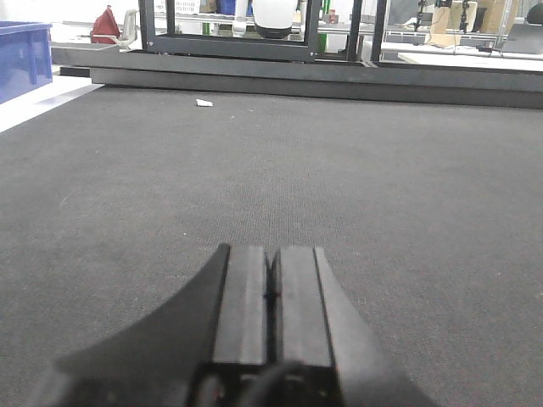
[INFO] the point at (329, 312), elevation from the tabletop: 149mm
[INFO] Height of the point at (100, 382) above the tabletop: 159mm
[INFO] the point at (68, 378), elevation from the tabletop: 159mm
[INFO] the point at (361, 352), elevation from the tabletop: 151mm
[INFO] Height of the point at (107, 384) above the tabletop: 159mm
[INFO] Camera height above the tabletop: 209mm
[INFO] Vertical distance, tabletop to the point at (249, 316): 150mm
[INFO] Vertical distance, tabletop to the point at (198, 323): 152mm
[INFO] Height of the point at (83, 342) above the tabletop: 0mm
